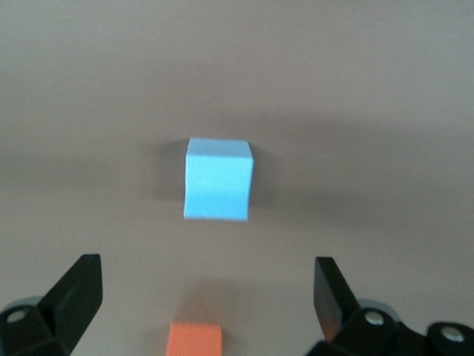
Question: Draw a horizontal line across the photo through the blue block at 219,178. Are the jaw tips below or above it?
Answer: below

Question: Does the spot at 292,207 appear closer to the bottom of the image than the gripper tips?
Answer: no

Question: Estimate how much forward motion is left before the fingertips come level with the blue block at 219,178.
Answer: 16.1 cm

